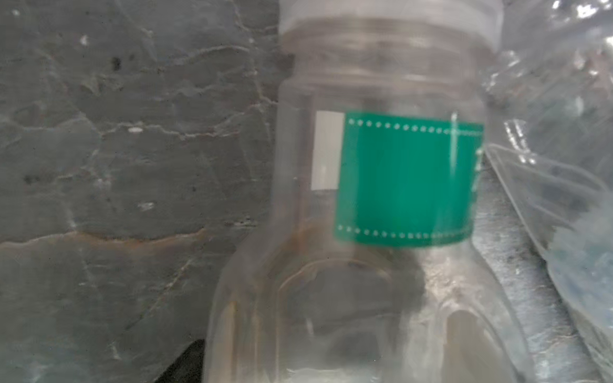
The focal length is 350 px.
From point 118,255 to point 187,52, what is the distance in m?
0.054

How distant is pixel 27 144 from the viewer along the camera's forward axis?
0.094m

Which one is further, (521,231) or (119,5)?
(521,231)

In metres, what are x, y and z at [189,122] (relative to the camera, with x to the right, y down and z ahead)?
(-0.030, -0.017, 0.095)

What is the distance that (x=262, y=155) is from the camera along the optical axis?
0.098m

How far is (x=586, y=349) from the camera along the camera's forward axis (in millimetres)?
121

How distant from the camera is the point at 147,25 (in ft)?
0.290

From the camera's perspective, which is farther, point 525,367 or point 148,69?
point 525,367

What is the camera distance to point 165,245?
102 mm

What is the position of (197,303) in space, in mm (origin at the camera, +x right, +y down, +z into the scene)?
(-30, 29, 107)

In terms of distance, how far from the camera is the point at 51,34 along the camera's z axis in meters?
0.088

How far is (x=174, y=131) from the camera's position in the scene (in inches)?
3.74

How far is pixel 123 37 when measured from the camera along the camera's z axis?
8.9cm

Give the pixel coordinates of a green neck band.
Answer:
(406, 183)

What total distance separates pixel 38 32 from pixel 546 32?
0.435 ft

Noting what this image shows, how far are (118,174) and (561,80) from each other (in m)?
0.127

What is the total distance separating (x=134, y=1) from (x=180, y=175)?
41mm
